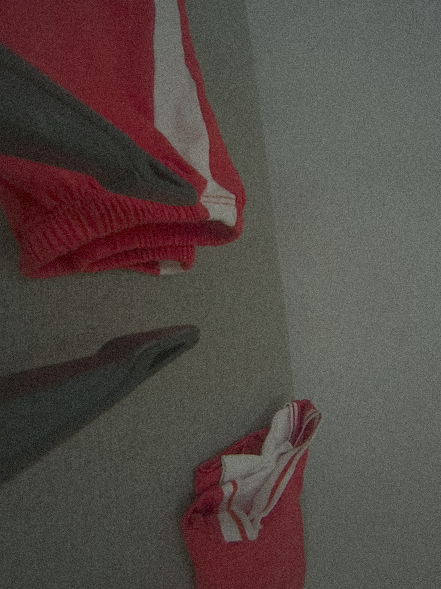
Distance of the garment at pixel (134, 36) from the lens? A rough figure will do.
197mm.
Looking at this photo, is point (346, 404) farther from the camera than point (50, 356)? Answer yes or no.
Yes.
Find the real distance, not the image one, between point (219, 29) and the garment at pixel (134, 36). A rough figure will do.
174mm.
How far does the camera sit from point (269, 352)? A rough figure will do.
349mm.
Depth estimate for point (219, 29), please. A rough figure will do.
315mm.
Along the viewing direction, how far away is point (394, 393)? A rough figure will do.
494mm.
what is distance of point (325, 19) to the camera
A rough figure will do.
550mm.
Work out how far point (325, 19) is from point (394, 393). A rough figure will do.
693mm.
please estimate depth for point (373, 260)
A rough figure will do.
513mm.
